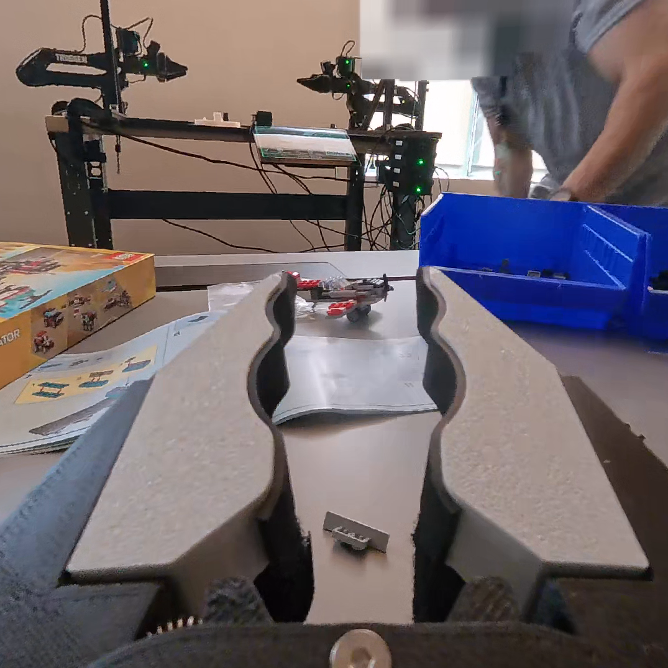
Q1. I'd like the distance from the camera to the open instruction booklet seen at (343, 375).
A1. Somewhere near 0.375 meters.

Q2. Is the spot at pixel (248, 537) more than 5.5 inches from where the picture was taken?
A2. no

